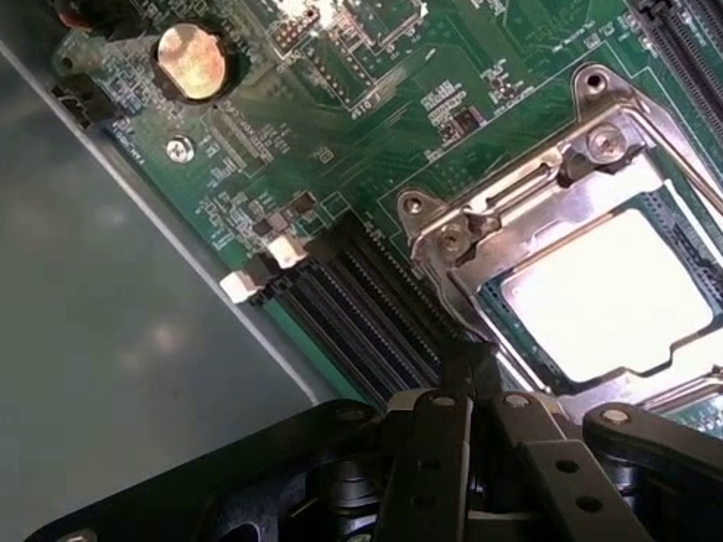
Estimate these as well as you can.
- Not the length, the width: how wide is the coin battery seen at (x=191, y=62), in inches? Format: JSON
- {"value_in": 0.8}
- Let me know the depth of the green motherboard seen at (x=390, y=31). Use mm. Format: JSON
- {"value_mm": 141}
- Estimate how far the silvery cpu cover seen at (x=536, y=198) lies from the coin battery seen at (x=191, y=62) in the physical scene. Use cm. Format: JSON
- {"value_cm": 9.5}
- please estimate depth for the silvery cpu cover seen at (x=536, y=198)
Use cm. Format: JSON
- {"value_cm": 14.2}
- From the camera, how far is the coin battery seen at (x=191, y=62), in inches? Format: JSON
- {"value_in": 5.9}
